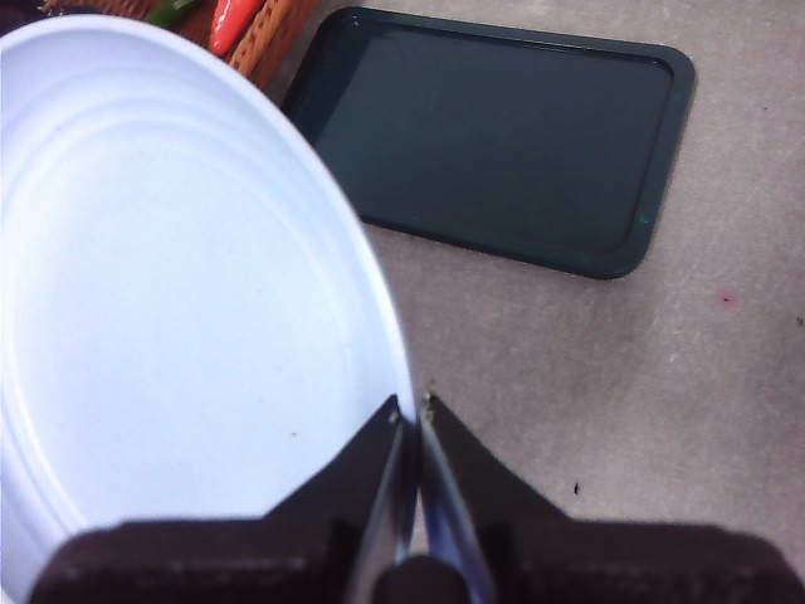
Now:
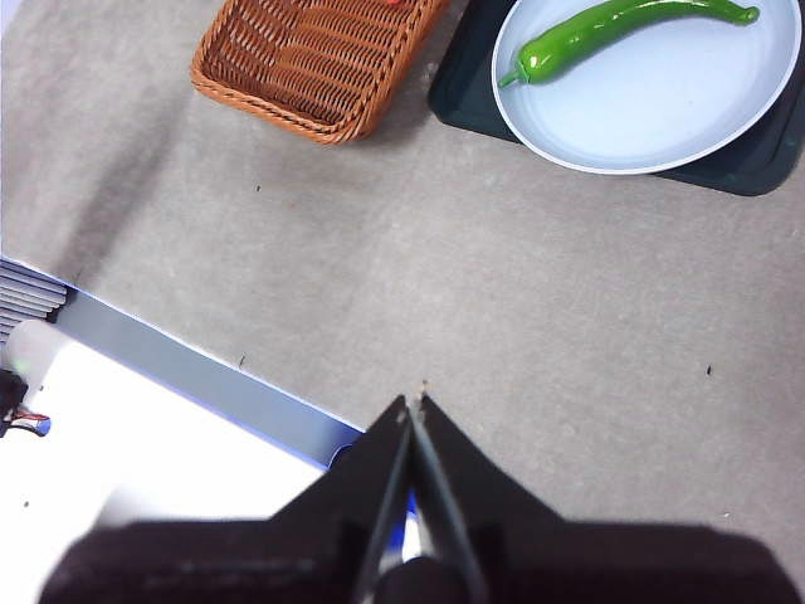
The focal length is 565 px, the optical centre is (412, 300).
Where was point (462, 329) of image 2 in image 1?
hidden
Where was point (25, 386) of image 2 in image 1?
out of view
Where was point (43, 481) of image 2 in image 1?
out of view
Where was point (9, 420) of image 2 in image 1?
out of view
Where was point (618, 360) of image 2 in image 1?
hidden
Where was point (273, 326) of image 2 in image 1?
hidden
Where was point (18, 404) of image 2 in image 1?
out of view
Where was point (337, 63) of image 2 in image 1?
hidden
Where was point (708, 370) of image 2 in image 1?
[574, 489]
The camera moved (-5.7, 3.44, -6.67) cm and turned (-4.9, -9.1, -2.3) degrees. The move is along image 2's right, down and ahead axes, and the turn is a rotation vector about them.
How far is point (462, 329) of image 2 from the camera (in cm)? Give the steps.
In image 1: hidden, so can't triangulate
Depth ≈ 41.7 cm
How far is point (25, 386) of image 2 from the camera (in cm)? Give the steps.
In image 1: out of view, so can't triangulate
Depth ≈ 55.9 cm
